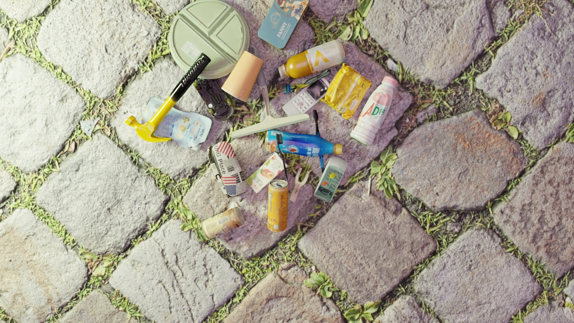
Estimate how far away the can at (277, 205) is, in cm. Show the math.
Edges: (278, 179), (277, 232)
Physical size parallel to the image plane ≈ 15.3 cm
Apparent size = √((278 − 277)² + (232 − 179)²) = 53 px
Focal length ≈ 410 px
Distance from the camera = focal length × physical size ÷ apparent size = 410 × 15.3 ÷ 53 = 118.4 cm
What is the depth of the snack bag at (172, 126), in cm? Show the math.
Edges: (143, 111), (207, 136)
Physical size parallel to the image plane ≈ 19.7 cm
Apparent size = √((207 − 143)² + (136 − 111)²) = 69 px
Distance from the camera = focal length × physical size ÷ apparent size = 410 × 19.7 ÷ 69 = 117.1 cm
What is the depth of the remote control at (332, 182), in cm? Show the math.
Edges: (340, 158), (322, 200)
Physical size parallel to the image plane ≈ 13.6 cm
Apparent size = √((340 − 322)² + (200 − 158)²) = 46 px
Distance from the camera = focal length × physical size ÷ apparent size = 410 × 13.6 ÷ 46 = 121.2 cm
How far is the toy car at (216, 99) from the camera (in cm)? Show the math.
Edges: (198, 78), (223, 120)
Physical size parallel to the image plane ≈ 14.1 cm
Apparent size = √((223 − 198)² + (120 − 78)²) = 49 px
Distance from the camera = focal length × physical size ÷ apparent size = 410 × 14.1 ÷ 49 = 118.0 cm
